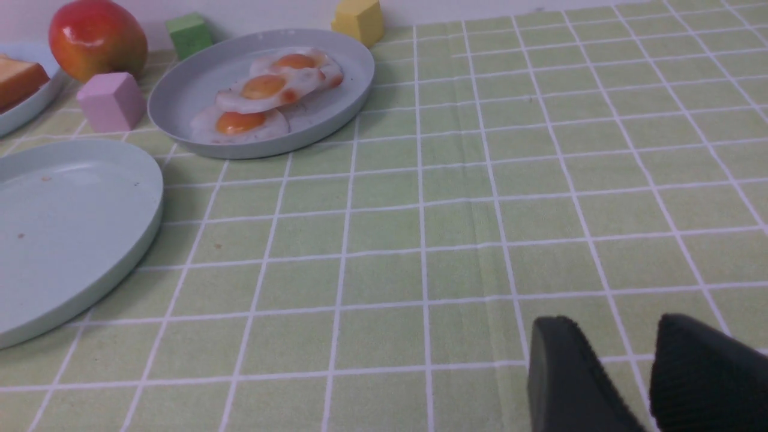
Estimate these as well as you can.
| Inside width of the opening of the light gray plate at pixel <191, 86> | 0.178 metres |
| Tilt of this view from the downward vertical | 47 deg |
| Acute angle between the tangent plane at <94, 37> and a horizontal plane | 61 deg |
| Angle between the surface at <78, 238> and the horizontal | 1 deg |
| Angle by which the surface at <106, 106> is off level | 89 deg |
